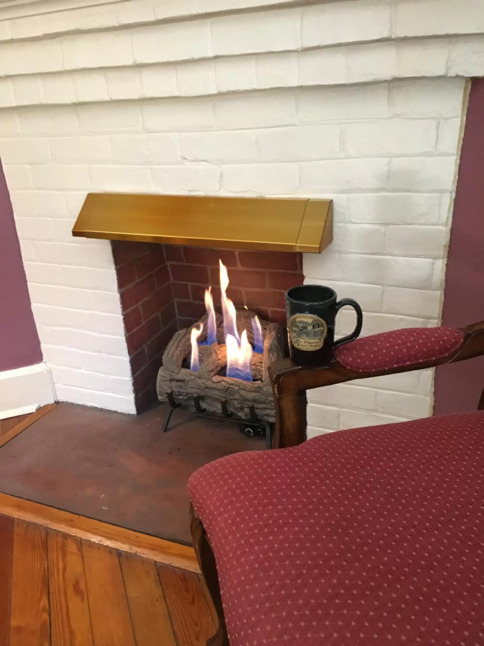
**Can I get the width of the ceramic gas log set at column 223, row 364?
A) 0.42 m B) 0.60 m C) 0.87 m**
A)

**distance the red brick firebox at column 182, row 295 and the ceramic gas log set at column 223, row 364
A) 0.35 m B) 0.23 m C) 0.82 m D) 0.54 m**
A)

